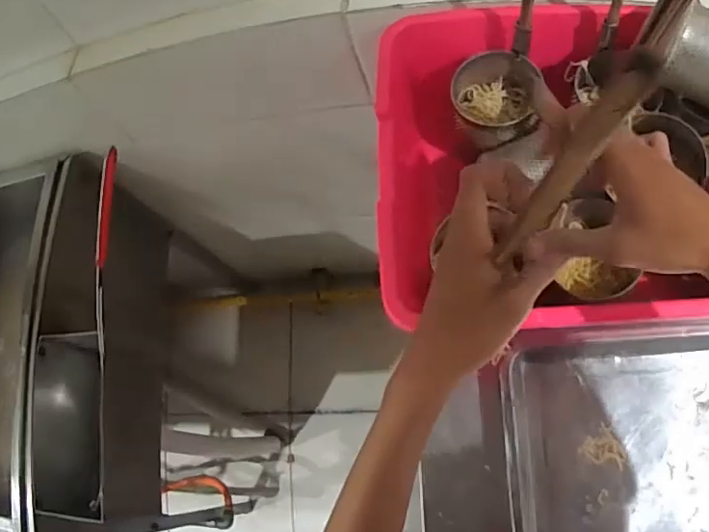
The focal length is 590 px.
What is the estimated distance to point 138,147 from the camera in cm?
95.5

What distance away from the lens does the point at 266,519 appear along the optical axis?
1529mm

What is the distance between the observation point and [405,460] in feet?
1.178

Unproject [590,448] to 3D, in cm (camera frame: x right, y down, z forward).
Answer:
(24.9, 19.6, 57.6)

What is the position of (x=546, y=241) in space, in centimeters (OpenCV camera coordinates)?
(12.0, -1.6, 36.2)

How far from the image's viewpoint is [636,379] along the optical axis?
58.6cm

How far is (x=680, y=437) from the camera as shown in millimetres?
562

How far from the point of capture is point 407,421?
35.8 cm

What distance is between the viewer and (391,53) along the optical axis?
0.605 m

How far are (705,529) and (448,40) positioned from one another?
0.624m

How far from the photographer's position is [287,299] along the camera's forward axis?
1640 mm

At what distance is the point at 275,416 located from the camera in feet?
5.246

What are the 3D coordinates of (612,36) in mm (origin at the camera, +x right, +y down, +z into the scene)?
(259, -258, 565)
